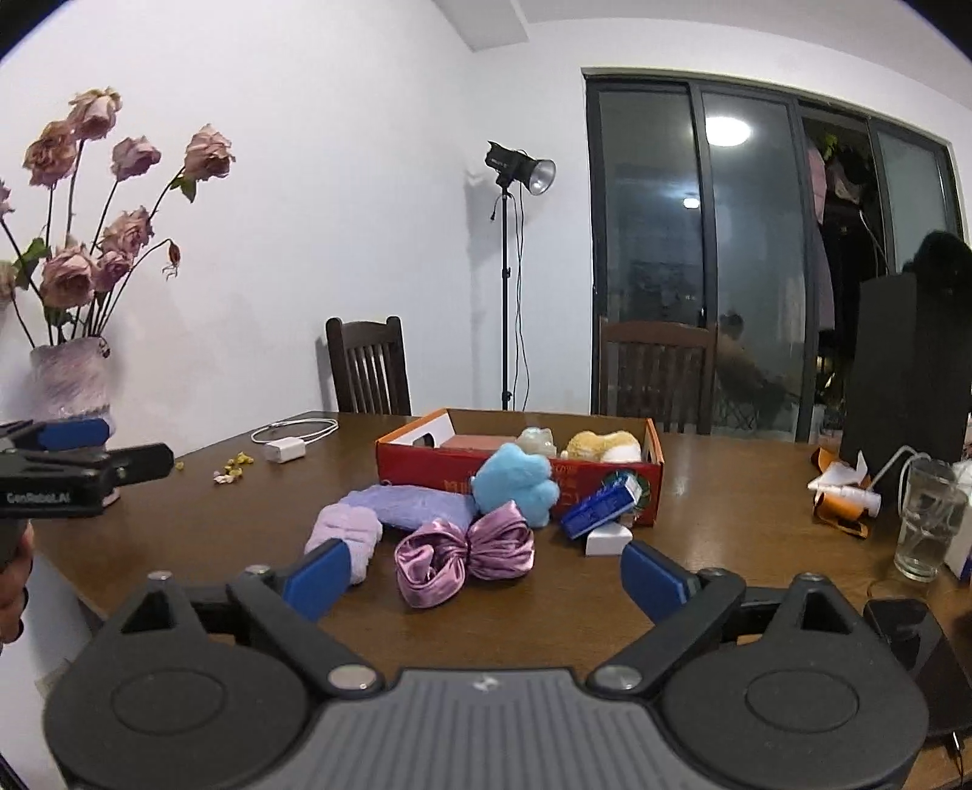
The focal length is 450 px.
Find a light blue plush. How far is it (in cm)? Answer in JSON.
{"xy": [514, 476], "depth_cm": 44.8}
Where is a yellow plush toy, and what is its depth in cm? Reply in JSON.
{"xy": [615, 448], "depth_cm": 57.5}
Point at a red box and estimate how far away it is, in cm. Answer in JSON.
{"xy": [413, 456], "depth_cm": 51.7}
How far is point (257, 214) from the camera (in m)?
0.835
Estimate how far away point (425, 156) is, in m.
1.567
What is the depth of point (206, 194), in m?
0.682
